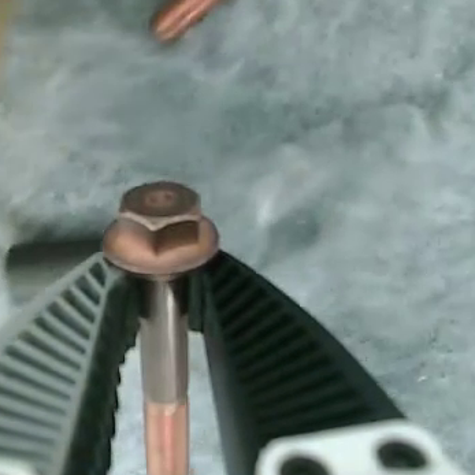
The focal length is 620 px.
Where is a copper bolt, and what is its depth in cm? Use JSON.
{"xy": [163, 337], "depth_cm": 12.2}
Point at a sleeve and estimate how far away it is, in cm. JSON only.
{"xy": [37, 260], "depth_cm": 17.8}
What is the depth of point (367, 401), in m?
0.086
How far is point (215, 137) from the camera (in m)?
0.172
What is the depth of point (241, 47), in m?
0.162
